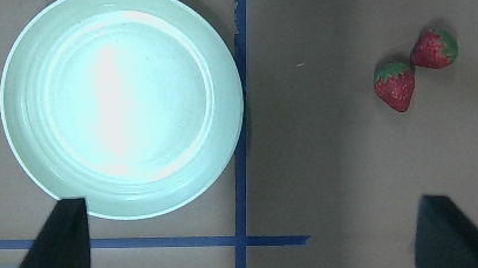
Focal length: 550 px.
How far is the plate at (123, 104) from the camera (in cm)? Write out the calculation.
Actual size ≈ 19.9 cm
Edge pixels: (9, 53), (233, 149)
Size in the image = sqrt((233 - 9)^2 + (149 - 53)^2) = 244 px
Distance from the camera = focal length * actual size / size in the image = 550 * 19.9 / 244 = 44.9 cm
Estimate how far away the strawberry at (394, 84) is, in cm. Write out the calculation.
Actual size ≈ 3.7 cm
Edge pixels: (394, 63), (394, 109)
Size in the image = 109 - 63 = 46 px
Distance from the camera = focal length * actual size / size in the image = 550 * 3.7 / 46 = 44.2 cm
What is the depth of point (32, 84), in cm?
45.5
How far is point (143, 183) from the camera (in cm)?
48.0
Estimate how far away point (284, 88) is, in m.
0.469
